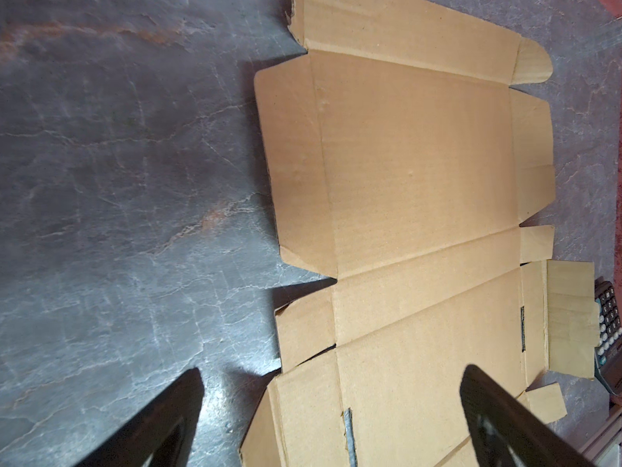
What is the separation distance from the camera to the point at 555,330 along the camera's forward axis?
0.340m

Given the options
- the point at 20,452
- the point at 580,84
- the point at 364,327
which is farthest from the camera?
the point at 580,84

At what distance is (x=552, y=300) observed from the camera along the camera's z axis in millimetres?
339

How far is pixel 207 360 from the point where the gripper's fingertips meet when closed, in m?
0.108

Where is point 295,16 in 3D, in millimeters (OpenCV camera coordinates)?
(-10, -144, 187)

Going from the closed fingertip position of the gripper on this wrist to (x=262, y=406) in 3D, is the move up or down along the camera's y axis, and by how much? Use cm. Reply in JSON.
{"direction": "down", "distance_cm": 5.4}

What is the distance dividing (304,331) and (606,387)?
0.539 metres

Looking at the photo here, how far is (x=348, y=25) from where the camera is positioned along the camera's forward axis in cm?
20.3

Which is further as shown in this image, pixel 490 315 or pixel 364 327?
pixel 490 315

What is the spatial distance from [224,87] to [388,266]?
17.6 cm

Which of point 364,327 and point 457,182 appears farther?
point 457,182

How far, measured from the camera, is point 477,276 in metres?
0.280

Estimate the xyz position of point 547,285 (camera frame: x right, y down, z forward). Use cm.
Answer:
(33.2, 6.8, 34.2)

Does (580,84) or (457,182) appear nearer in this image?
(457,182)

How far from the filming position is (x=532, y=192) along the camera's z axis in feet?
1.016

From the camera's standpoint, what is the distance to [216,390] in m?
0.174

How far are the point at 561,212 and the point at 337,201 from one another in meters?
0.394

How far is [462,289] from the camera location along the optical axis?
269 mm

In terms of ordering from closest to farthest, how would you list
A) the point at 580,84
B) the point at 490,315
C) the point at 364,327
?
the point at 364,327 → the point at 490,315 → the point at 580,84

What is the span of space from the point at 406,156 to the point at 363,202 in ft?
0.204

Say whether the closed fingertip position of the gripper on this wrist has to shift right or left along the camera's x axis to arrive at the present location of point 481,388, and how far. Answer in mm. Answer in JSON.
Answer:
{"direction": "right", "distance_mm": 46}

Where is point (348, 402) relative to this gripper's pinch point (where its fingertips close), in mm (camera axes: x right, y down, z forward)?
(24, 81, 120)

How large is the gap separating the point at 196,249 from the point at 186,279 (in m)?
0.018

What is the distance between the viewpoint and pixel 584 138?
392 mm

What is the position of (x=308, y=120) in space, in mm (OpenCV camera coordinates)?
(-1, -76, 187)

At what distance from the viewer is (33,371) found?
0.140 m

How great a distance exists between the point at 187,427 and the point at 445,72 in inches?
12.46
